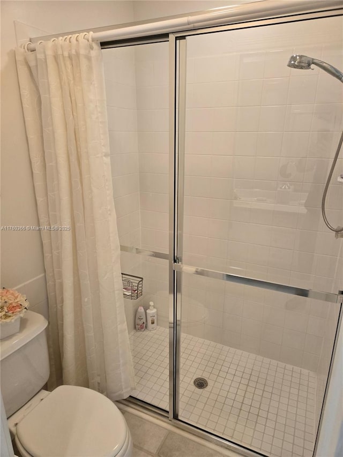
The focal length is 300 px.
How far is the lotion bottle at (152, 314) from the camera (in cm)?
217.4
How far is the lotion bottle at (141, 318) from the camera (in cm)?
216.0
